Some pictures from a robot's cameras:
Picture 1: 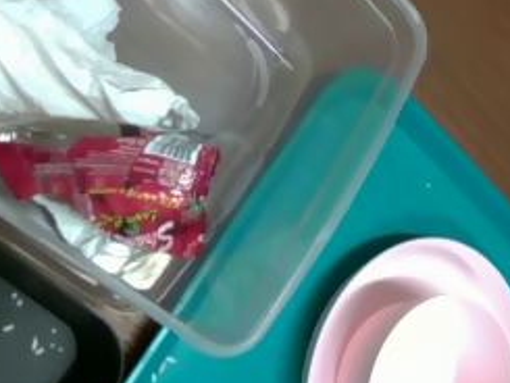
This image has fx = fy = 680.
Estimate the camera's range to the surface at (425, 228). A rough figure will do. The surface at (425, 228) is at a depth of 449mm.
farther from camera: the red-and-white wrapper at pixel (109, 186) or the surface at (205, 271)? Of the red-and-white wrapper at pixel (109, 186) and the surface at (205, 271), the one with the larger depth is the surface at (205, 271).
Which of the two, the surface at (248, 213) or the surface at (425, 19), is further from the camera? Of the pair the surface at (248, 213) and the surface at (425, 19), the one farther out is the surface at (425, 19).
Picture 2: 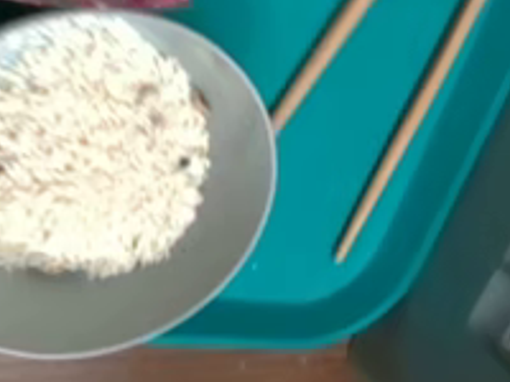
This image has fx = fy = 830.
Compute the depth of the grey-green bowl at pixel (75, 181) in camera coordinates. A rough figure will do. The camera sees the grey-green bowl at pixel (75, 181) at a depth of 276mm.
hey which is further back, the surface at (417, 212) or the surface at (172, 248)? In terms of distance to the camera, between the surface at (417, 212) and the surface at (172, 248) the larger belongs to the surface at (417, 212).
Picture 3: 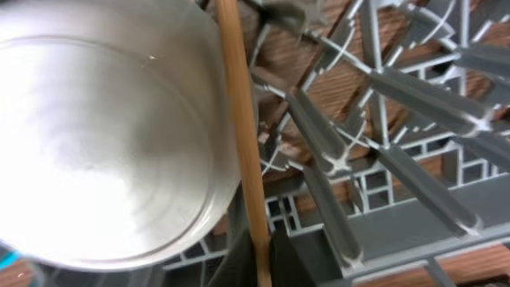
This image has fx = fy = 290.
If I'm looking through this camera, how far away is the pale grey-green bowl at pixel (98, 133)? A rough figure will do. The scene depth at the pale grey-green bowl at pixel (98, 133) is 89mm.
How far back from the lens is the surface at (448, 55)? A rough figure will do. The camera sees the surface at (448, 55) at a depth of 169mm.
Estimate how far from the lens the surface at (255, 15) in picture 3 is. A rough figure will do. The surface at (255, 15) in picture 3 has a depth from the camera of 162mm.
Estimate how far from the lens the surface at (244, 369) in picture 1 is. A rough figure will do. The range from the camera to the surface at (244, 369) in picture 1 is 381mm.
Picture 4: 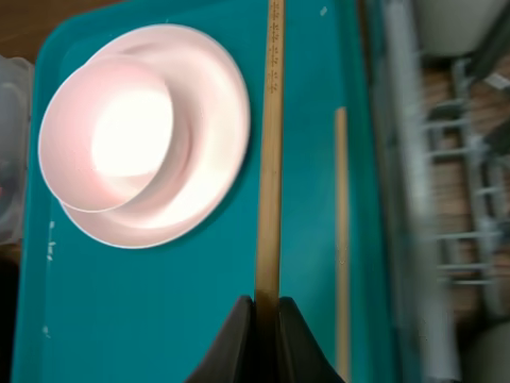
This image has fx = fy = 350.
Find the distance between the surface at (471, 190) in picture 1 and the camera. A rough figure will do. The surface at (471, 190) in picture 1 has a depth from the camera of 463mm.
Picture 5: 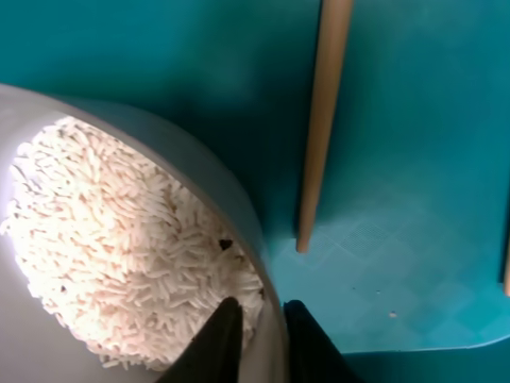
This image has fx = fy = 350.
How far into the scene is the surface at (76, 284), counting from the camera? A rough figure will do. Looking through the camera, the surface at (76, 284) is about 117mm away.
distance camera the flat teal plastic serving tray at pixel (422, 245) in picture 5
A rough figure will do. The flat teal plastic serving tray at pixel (422, 245) in picture 5 is at a depth of 109mm.
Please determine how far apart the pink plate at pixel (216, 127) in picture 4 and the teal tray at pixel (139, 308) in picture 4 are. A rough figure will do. The straight-line distance between the pink plate at pixel (216, 127) in picture 4 and the teal tray at pixel (139, 308) in picture 4 is 162mm.
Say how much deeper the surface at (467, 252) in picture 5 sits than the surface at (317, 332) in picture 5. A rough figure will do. The distance from the camera to the surface at (467, 252) in picture 5 minus the distance to the surface at (317, 332) in picture 5 comes out to 36mm.
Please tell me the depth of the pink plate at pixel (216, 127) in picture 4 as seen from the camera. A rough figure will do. The distance from the camera to the pink plate at pixel (216, 127) in picture 4 is 281mm.
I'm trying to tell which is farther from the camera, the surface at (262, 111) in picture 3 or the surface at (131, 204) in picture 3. Looking at the surface at (262, 111) in picture 3 and the surface at (131, 204) in picture 3, the one further back is the surface at (262, 111) in picture 3.
